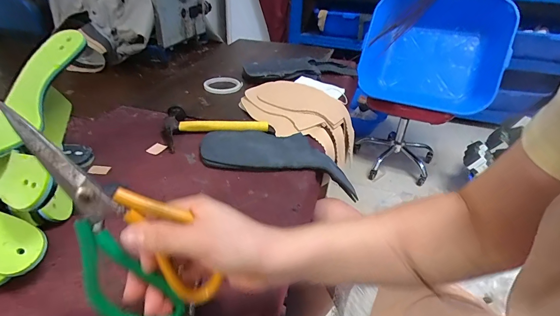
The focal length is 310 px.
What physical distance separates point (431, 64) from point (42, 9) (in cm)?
155.5

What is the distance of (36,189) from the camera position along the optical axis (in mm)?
296

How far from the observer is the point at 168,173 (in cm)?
51.7

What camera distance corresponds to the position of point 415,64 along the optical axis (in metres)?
1.566

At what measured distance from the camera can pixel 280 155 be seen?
54.3cm

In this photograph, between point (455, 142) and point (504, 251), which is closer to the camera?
point (504, 251)

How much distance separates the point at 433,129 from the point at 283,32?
121.2 cm

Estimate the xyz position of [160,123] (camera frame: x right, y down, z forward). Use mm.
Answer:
(-246, -71, 651)

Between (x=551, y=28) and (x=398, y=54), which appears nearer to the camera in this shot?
(x=398, y=54)

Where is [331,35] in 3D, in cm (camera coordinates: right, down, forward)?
(32.4, -76.6, 197.6)

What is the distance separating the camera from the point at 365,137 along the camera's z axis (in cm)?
185.4

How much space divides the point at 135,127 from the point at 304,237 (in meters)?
0.491

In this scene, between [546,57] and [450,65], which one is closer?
[450,65]

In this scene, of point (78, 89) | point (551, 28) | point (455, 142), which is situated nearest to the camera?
point (78, 89)

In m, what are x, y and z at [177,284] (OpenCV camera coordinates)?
(-0.079, 0.098, 0.244)

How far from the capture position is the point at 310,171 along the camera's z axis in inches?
20.77

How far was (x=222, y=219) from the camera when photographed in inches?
9.46

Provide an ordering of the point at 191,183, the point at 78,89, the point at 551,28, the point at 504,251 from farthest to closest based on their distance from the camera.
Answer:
the point at 551,28 → the point at 78,89 → the point at 191,183 → the point at 504,251

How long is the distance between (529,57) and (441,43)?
2.803 feet

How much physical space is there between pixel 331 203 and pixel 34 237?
1.331ft

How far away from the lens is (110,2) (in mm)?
851

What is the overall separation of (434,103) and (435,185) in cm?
42.0

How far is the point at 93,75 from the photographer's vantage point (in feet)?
2.714
